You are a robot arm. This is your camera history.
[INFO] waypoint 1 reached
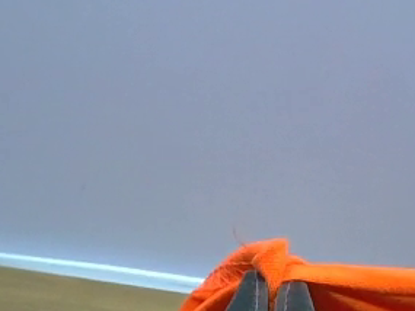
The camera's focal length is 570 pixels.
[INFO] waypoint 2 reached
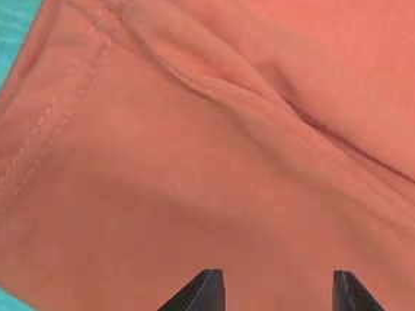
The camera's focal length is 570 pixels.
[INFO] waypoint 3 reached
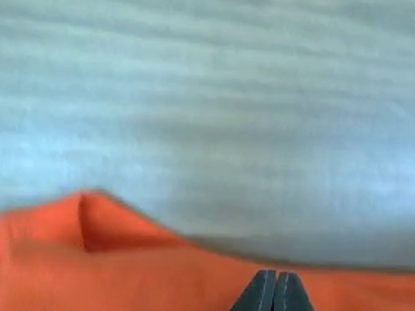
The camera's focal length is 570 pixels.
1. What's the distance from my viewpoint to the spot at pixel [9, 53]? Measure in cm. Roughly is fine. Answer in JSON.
{"value_cm": 20}
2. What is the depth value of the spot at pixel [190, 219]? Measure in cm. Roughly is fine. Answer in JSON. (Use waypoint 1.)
{"value_cm": 82}
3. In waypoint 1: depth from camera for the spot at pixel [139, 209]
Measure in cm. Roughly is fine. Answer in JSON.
{"value_cm": 81}
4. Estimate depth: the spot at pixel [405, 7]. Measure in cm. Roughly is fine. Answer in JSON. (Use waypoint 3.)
{"value_cm": 20}
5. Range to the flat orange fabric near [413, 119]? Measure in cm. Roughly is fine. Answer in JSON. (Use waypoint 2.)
{"value_cm": 21}
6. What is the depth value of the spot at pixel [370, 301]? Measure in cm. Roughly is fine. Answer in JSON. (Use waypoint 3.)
{"value_cm": 18}
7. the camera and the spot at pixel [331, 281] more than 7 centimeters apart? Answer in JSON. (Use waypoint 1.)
{"value": true}
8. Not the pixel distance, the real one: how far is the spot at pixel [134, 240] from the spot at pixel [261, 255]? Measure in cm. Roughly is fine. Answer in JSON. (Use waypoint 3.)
{"value_cm": 4}
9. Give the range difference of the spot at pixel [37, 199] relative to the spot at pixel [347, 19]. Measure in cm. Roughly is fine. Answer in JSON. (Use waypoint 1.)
{"value_cm": 14}
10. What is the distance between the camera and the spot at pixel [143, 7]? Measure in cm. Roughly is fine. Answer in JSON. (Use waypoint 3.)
{"value_cm": 20}
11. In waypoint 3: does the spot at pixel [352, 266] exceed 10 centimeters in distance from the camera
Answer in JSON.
{"value": true}
